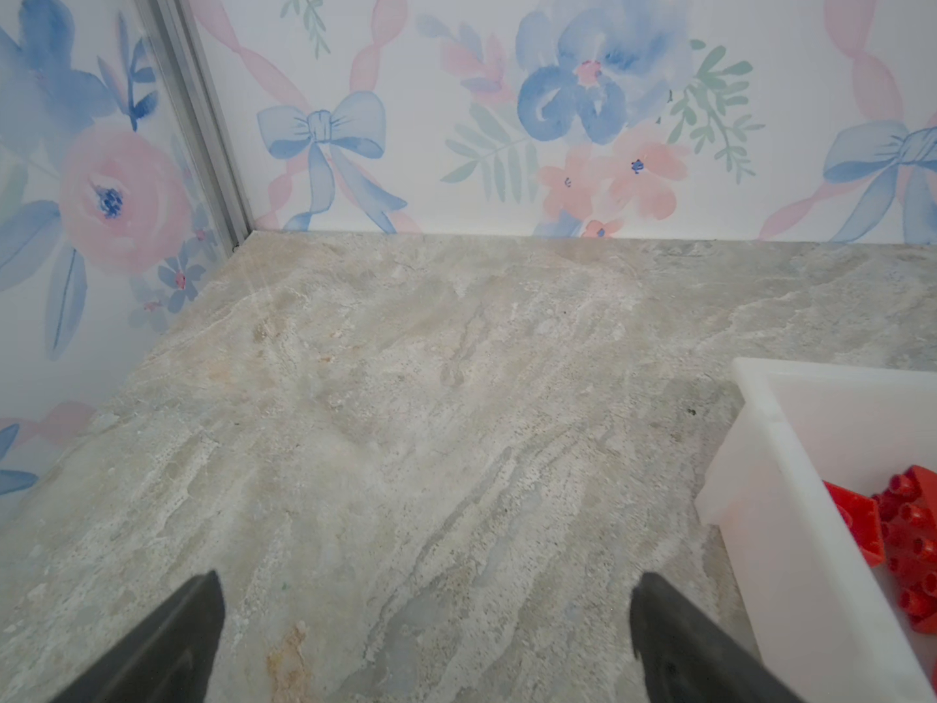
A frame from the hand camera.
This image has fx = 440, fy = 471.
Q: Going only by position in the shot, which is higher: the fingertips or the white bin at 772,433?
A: the white bin at 772,433
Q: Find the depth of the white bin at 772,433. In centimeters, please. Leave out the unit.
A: 18.0
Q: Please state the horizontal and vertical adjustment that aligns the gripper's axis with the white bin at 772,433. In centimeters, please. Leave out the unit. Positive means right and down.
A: 14.1, 2.5
